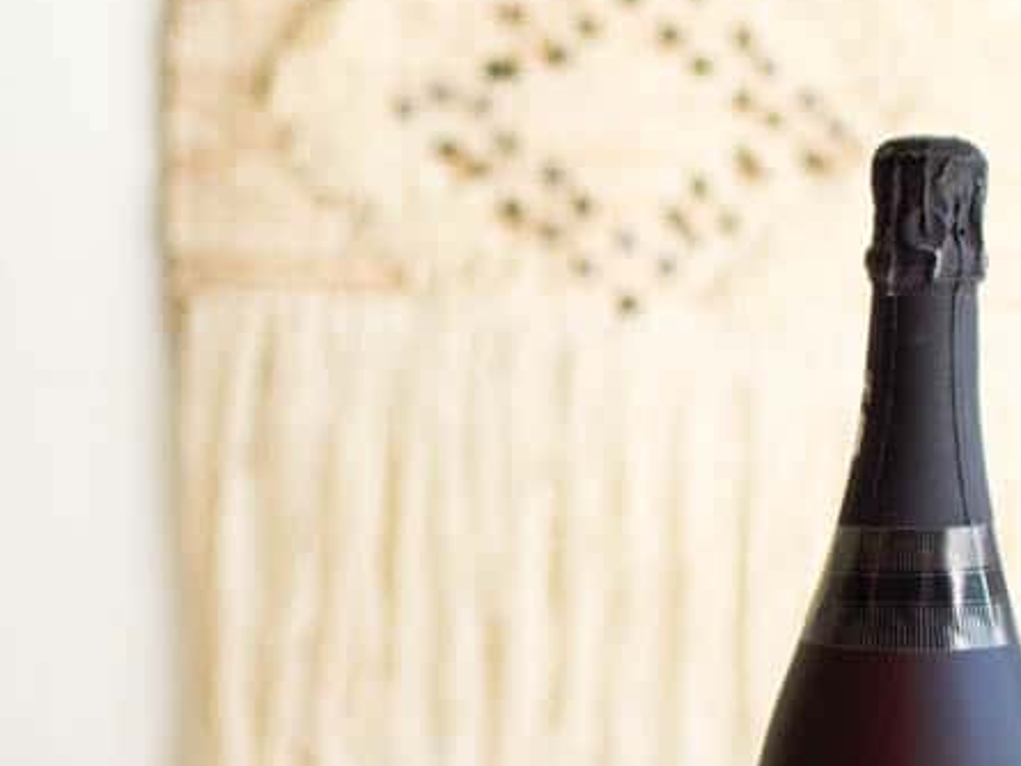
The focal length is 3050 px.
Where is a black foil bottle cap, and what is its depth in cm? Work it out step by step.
Position in the image: (928, 214)
Endpoints: (918, 290), (934, 136)
Apparent size = sqrt((934 - 918)^2 + (290 - 136)^2) = 155 px
Actual size: about 4.0 cm
Depth = focal length * actual size / apparent size = 3050 * 4.0 / 155 = 78.7 cm
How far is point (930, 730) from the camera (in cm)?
81.8
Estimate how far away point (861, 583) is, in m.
0.83
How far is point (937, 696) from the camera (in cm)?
82.0
